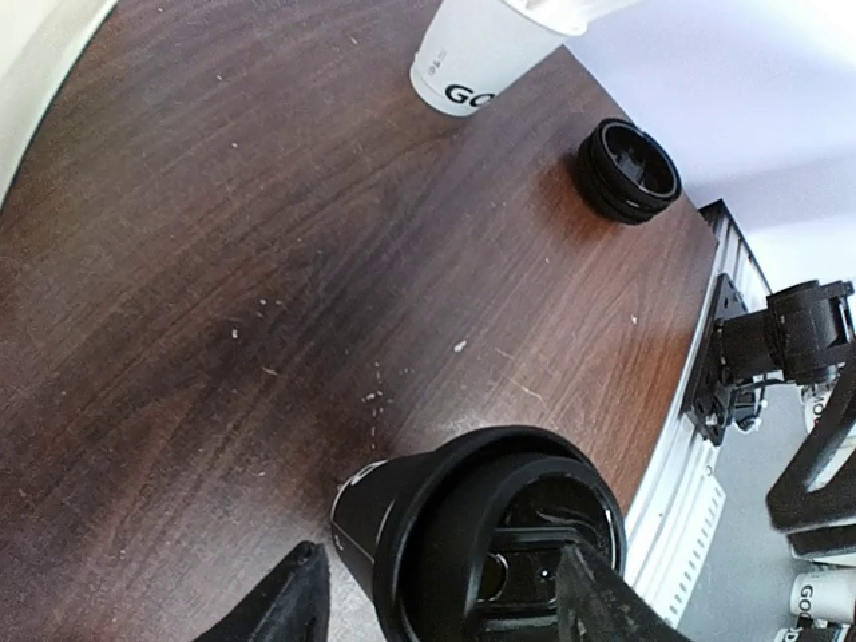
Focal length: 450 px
The distance separating the black cup at pixel <450, 535> from the fingertips is 0.013 m.
